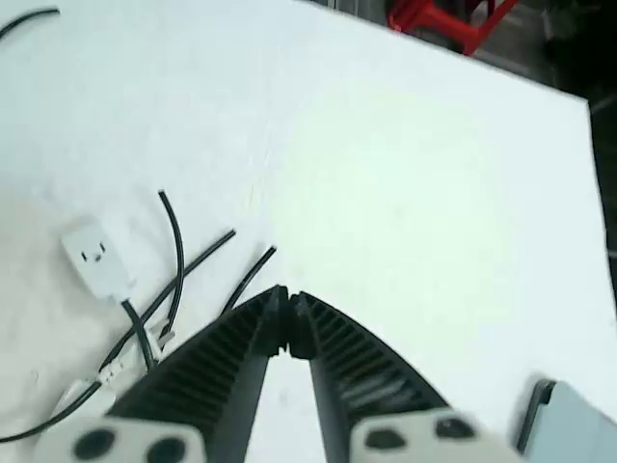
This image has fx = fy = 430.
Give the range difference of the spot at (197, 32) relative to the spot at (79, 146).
by 2.3 in

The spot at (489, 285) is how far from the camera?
Maybe 16.1 in.

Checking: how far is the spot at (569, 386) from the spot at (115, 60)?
Close to 18.9 in.

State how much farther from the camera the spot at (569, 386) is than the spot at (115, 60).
About 2.5 in further away.

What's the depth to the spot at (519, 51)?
The spot at (519, 51) sits about 66.7 in away.

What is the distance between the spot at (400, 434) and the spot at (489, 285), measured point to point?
Approximately 14.6 in.

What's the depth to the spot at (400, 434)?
Approximately 2.7 in.

